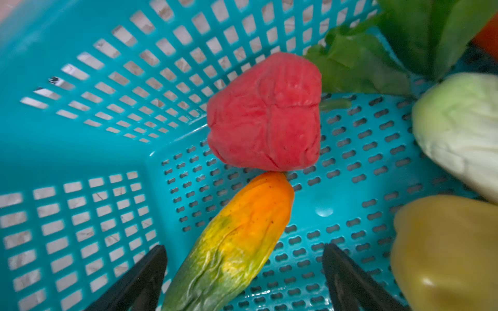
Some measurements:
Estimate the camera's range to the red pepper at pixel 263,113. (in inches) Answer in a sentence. Measured from the camera, the red pepper at pixel 263,113 is 3.7 inches away.
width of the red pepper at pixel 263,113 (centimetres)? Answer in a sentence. Side to side, the width of the red pepper at pixel 263,113 is about 6.5 centimetres.
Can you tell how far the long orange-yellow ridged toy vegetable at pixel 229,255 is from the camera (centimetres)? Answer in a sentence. In camera coordinates, the long orange-yellow ridged toy vegetable at pixel 229,255 has a depth of 10.2 centimetres.
